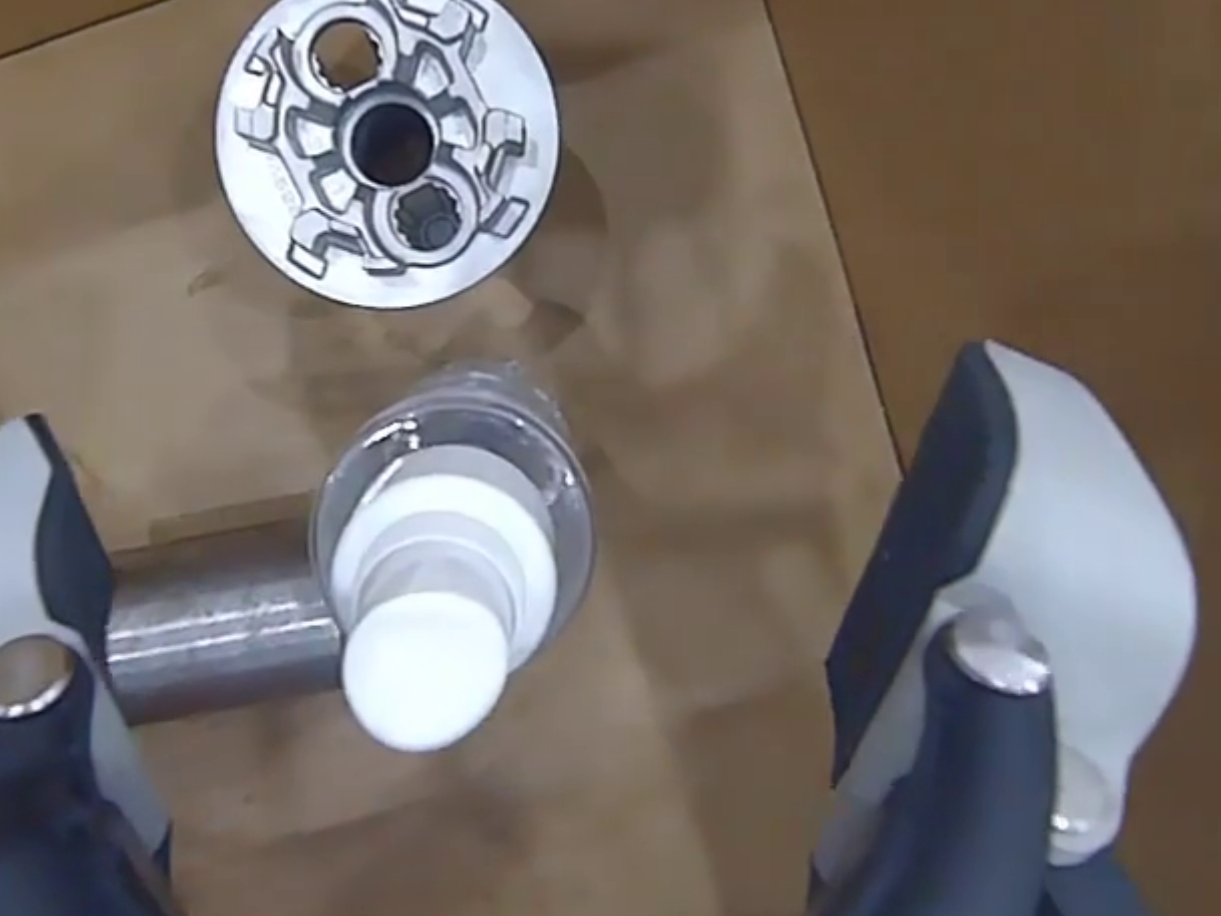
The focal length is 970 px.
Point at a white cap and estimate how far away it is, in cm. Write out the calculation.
Location: (442, 568)
Edge pixels: (424, 449), (466, 733)
Apparent size = sqrt((466 - 424)^2 + (733 - 449)^2) = 287 px
Actual size ≈ 3.0 cm
Depth = focal length * actual size / apparent size = 970 * 3.0 / 287 = 10.1 cm
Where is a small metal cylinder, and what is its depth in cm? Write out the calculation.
Location: (227, 620)
Edge pixels: (202, 537), (234, 706)
Apparent size = sqrt((234 - 202)^2 + (706 - 537)^2) = 172 px
Actual size ≈ 3.4 cm
Depth = focal length * actual size / apparent size = 970 * 3.4 / 172 = 19.2 cm
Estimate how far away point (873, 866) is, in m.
0.070
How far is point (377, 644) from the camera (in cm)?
8.8
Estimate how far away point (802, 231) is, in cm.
21.6
